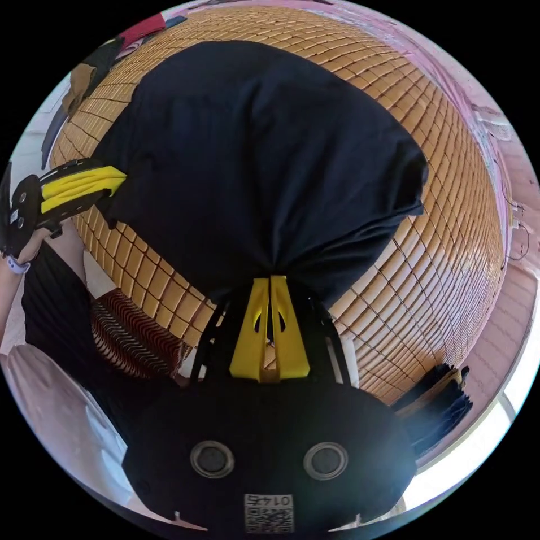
Estimate the camera's range to the surface at <271, 185>. In centimeters, please.
Approximately 14.4 centimeters.
Who's closer to the camera, the surface at <166, 310> or the surface at <290, 254>?
The surface at <290, 254>.
Depth of the surface at <323, 284> from the viewer in centimeters?
Approximately 16.5 centimeters.
Of the surface at <279, 163> and the surface at <163, 312>, which sits deeper in the scene?
The surface at <163, 312>.
Where along the depth axis is the surface at <196, 287>, counting from the camera in centimeters?
Approximately 18.4 centimeters.
